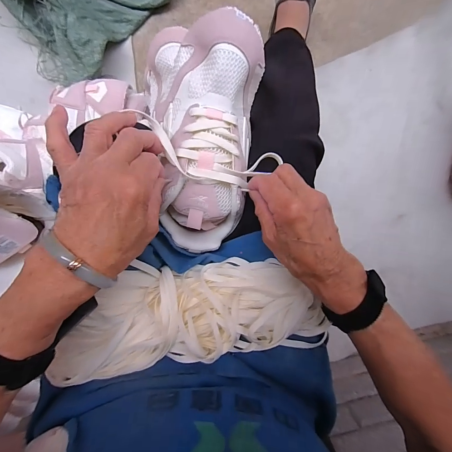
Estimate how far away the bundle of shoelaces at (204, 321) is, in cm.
32.0
